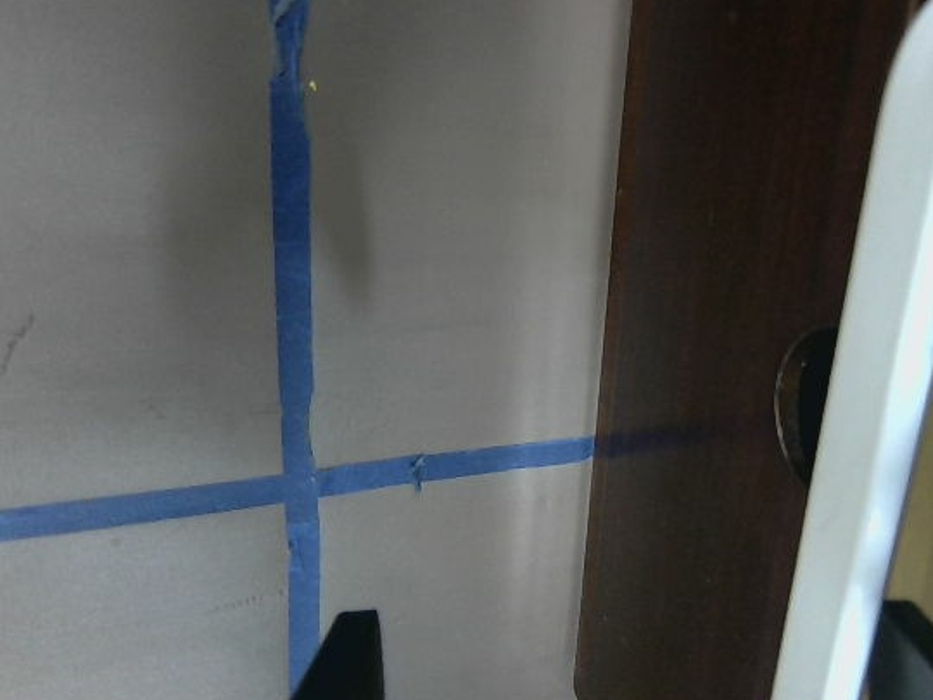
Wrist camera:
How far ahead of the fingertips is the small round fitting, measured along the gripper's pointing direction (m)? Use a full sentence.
Depth-wise, along the approach, the small round fitting lies in front of the fingers by 0.029 m.
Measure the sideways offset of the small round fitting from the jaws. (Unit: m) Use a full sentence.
Measured left/right from the fingertips, the small round fitting sits 0.043 m right.
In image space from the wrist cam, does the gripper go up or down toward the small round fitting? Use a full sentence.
To aim directly at the small round fitting, the end effector must shift, in its own camera frame, up.
